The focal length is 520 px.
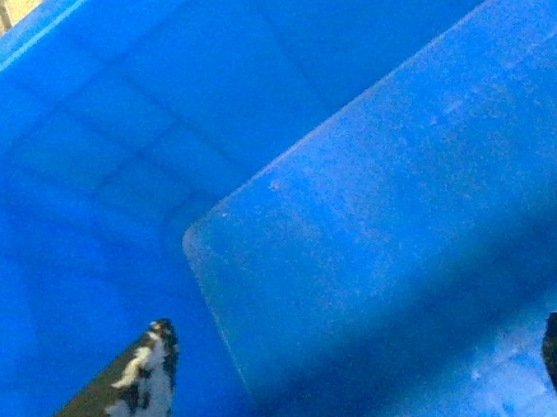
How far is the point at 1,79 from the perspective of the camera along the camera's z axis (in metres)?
0.197

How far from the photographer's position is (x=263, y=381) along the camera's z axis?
0.282 metres

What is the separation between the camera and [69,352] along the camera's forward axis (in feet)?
0.653

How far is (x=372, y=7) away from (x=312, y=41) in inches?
1.38

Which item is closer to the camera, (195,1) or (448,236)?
(195,1)

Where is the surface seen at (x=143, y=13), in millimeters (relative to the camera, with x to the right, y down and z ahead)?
(-51, -74, 200)

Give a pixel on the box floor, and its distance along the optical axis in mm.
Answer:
(476, 221), 263 mm

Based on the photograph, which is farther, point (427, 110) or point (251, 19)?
point (427, 110)

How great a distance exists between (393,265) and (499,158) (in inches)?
3.20

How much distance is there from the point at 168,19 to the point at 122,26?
18mm

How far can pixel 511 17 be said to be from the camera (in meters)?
0.285

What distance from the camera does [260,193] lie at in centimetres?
31.4

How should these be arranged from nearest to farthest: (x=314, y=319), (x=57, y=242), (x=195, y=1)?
1. (x=195, y=1)
2. (x=57, y=242)
3. (x=314, y=319)

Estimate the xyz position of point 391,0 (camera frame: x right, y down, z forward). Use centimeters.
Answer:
(5.7, -10.5, 25.6)

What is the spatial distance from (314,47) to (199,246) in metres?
0.138

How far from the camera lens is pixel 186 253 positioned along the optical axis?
12.65 inches

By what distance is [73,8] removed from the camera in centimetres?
19.0

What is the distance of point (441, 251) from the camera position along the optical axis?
265 mm
